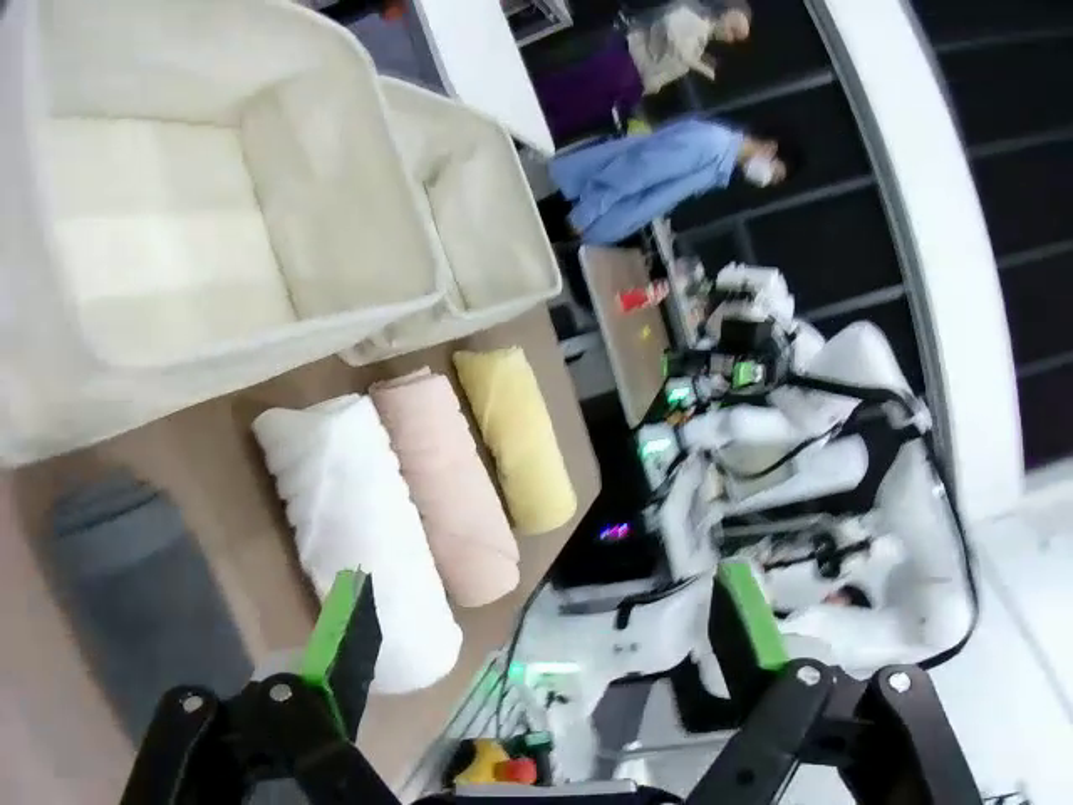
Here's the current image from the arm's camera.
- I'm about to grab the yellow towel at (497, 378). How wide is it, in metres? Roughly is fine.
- approx. 0.08 m
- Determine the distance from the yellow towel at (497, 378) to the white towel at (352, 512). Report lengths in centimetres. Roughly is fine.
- approx. 30 cm
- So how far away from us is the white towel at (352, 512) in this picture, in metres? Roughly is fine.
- approx. 0.37 m
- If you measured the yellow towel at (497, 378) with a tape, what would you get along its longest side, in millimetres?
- approx. 211 mm
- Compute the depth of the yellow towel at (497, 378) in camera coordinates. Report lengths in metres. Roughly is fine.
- approx. 0.65 m
